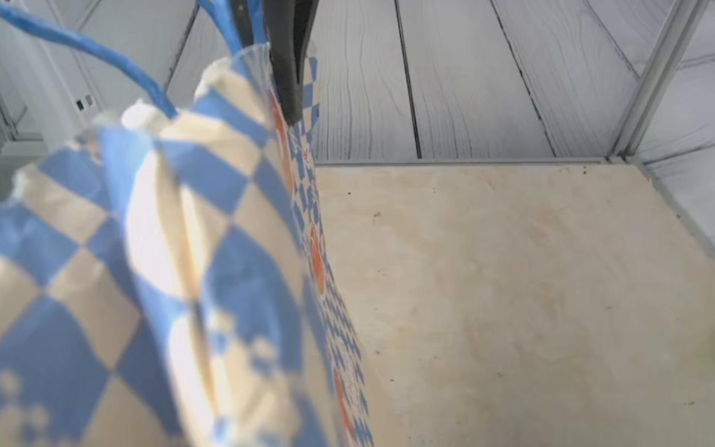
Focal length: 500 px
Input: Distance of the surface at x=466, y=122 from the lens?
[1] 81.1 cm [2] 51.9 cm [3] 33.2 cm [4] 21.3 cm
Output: 1
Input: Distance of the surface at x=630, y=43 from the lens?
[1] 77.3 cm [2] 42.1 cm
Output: 1
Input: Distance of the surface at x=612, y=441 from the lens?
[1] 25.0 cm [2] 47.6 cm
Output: 2
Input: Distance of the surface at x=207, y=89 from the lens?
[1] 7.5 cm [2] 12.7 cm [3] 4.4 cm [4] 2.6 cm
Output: 1
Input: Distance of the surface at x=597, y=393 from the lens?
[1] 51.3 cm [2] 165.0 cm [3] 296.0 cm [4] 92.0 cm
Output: 1
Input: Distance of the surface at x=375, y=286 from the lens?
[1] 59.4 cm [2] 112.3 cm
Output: 1
